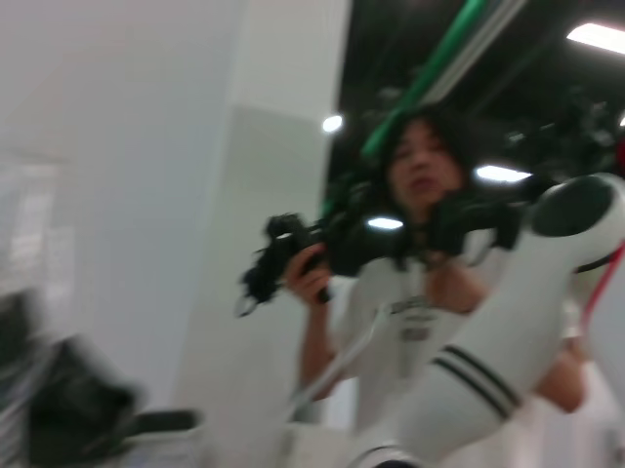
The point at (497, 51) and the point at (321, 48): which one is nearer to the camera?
The point at (321, 48).
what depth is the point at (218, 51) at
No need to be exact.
3 feet.
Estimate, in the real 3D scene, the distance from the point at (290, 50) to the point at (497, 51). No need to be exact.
8 feet.
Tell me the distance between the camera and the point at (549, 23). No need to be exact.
12 feet.
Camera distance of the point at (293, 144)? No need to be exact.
6 feet.
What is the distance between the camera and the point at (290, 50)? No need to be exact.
7 feet.
